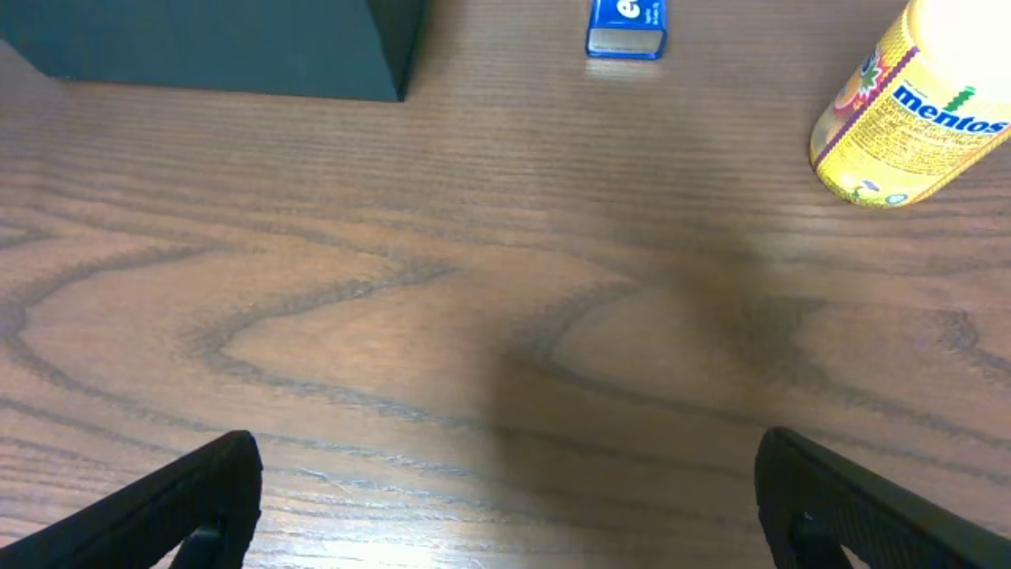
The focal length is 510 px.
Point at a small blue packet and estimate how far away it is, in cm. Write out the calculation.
Pixel: (626, 33)
Opposite edges: (588, 30), (665, 30)
Span in pixels = 665 − 588 = 77 px
Physical span ≈ 3.7 cm
Depth = focal length × physical span ÷ span in pixels = 510 × 3.7 ÷ 77 = 24.5 cm
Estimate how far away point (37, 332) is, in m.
0.223
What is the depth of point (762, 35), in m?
0.269
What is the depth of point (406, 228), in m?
0.234
